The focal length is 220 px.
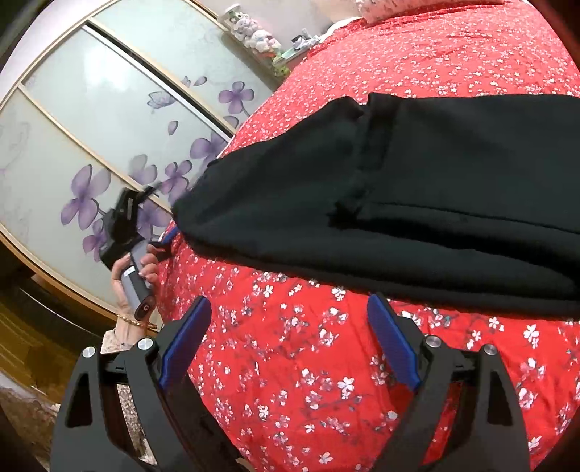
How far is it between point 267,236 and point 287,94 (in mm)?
573

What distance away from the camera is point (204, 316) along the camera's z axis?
106mm

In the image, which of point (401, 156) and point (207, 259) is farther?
point (207, 259)

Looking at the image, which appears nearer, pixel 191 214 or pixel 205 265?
pixel 205 265

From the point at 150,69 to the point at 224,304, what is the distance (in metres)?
1.90

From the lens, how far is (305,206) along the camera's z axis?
0.21m

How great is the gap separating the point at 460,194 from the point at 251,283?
18.8 cm

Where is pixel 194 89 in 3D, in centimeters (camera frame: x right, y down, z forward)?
(-76.2, -117.9, 138.8)

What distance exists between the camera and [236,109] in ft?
5.48

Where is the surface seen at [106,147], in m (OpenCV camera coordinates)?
(-1.238, -0.605, 1.040)

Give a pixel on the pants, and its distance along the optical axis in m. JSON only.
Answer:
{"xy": [452, 189], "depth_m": 0.126}

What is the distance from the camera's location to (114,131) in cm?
105.6

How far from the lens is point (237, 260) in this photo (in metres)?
0.24

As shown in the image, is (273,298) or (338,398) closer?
(338,398)

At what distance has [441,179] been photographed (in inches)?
5.37

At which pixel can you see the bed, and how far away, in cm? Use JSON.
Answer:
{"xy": [308, 363], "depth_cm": 12.7}

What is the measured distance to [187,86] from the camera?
52.88 inches

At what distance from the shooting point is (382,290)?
0.12m

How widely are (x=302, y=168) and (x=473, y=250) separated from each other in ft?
0.68
